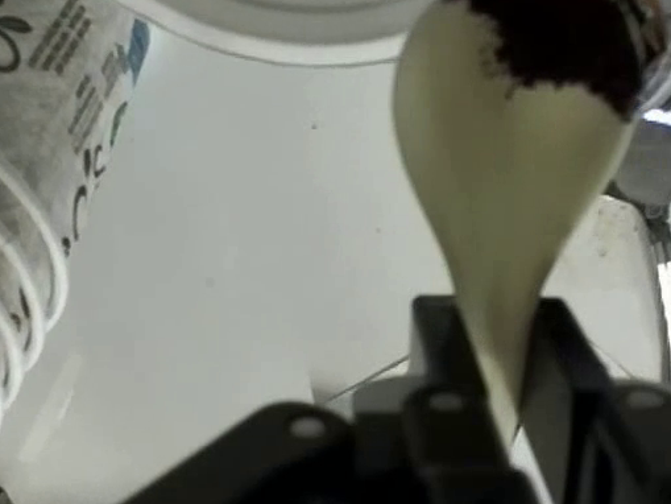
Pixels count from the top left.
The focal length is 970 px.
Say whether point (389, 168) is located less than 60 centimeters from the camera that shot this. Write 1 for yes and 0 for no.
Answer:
1
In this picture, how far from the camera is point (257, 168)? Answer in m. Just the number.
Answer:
0.34
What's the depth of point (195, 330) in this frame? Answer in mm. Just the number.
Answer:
408
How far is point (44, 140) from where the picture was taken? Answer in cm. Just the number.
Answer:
22
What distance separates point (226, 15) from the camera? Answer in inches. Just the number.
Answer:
9
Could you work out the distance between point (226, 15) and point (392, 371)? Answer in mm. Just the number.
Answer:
200
